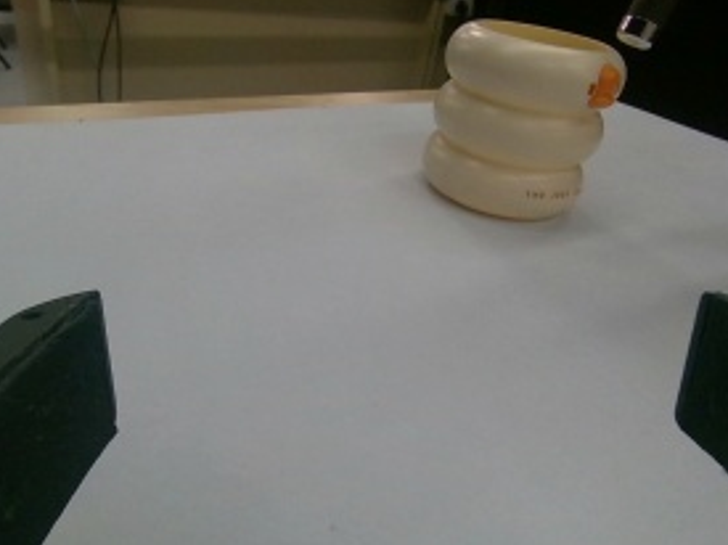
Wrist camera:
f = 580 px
1. Please work out how wide the holder at x=520, y=120 is. [cm]
10
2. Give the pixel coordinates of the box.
No box in view
